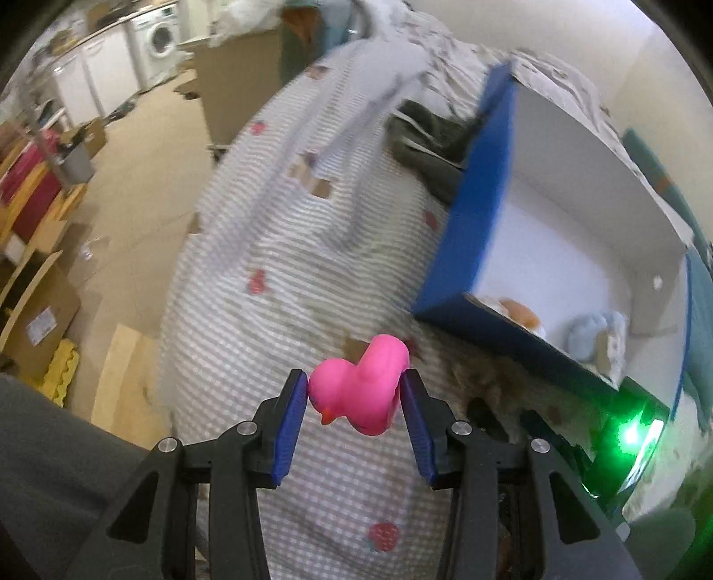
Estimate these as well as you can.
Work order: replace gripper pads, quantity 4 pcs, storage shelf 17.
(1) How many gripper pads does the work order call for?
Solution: 4 pcs
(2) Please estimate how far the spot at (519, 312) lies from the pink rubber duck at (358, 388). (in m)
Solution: 0.184 meters
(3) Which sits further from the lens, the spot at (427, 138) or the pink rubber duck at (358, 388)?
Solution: The spot at (427, 138)
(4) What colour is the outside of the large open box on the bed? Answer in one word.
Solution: Blue
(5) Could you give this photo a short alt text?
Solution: A black gripper holds a pink rubber duck above a bed with an open box on it.
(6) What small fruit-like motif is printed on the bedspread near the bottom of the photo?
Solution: A red strawberry is printed on the checked fabric.
